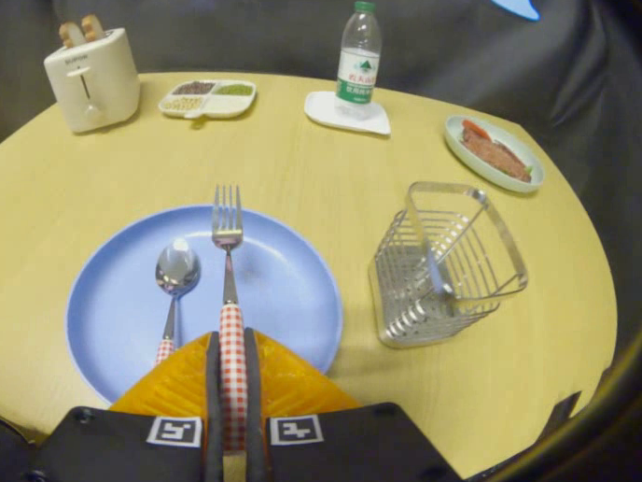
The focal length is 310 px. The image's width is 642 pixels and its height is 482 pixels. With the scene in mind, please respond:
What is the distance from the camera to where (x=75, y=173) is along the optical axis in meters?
0.292

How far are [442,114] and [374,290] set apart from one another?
0.542 meters

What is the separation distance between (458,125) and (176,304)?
0.561m

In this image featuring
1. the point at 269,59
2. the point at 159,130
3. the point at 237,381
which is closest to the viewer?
the point at 237,381

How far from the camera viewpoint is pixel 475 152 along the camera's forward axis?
42.4cm

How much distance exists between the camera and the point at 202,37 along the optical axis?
546mm

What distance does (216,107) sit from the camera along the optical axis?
1.363 feet

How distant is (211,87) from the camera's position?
464 millimetres

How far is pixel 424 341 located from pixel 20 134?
2.387 feet

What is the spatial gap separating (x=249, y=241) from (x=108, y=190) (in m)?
0.190

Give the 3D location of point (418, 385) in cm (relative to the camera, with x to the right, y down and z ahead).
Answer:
(8.8, 13.3, 21.6)

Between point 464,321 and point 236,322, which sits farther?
point 464,321

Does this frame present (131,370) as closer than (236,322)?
No

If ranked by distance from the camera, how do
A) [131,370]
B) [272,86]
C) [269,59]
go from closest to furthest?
[131,370], [272,86], [269,59]

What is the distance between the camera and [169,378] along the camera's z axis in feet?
0.306

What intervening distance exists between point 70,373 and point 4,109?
894mm

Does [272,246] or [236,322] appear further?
[272,246]

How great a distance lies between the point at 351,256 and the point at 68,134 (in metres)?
0.492

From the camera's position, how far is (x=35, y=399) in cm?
12.6

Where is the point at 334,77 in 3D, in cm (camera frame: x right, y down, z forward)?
(6.0, -45.3, 65.5)

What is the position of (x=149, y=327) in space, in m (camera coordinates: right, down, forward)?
(-0.125, 0.080, 0.199)

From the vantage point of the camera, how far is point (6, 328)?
0.151 m

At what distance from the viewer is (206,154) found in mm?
355
